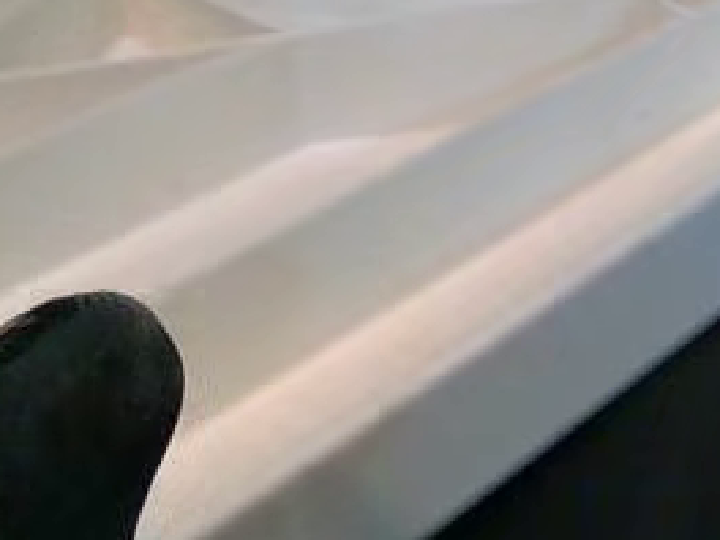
Input: Determine whether the point at (609, 505) is positioned at a distance of less than 10 centimetres from the camera. (yes/no)
Output: no
Input: Distance of the point at (23, 492) from the lens? Reply in plain English.
Output: Roughly 7.5 centimetres from the viewpoint.
Input: the camera and the point at (527, 263) less than 10 centimetres apart? (yes/no)
Output: no
Input: In terms of depth, which comes first from the camera: the point at (165, 249) or the point at (636, 325)? Reply in plain English.
Output: The point at (636, 325) sits closer.
Input: At what distance from the camera does the point at (9, 227) appear? Reply in plain English.
Output: Roughly 22.7 centimetres.
Input: What's the camera's distance to the point at (587, 170)? Reply in plain English.
Output: 23.5 centimetres from the camera.
